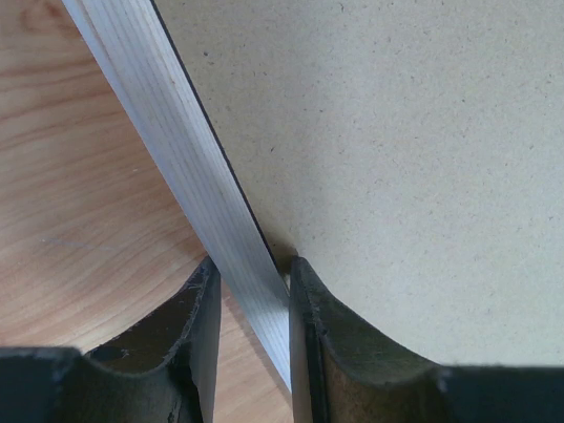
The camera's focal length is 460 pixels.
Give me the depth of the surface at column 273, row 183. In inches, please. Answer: 5.3 in
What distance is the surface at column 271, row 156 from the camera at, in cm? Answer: 13.0 cm
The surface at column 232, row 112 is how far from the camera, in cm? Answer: 11.9 cm
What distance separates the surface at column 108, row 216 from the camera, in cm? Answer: 13.1 cm
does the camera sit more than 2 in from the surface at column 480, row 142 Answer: yep
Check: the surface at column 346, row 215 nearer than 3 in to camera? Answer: nope
